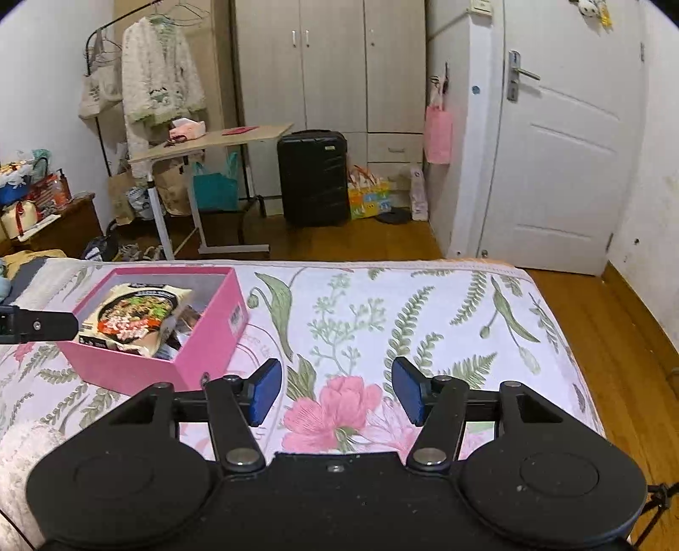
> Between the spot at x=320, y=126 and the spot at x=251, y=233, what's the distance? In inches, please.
Best guess: 29.5 inches.
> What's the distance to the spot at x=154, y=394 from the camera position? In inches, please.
Its depth is about 3.2 inches.
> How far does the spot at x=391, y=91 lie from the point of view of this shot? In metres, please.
1.532 metres.
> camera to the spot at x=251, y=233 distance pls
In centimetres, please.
I'd estimate 180.2 centimetres.
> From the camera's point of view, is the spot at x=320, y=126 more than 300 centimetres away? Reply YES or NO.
NO
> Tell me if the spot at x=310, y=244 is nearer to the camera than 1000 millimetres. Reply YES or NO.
NO
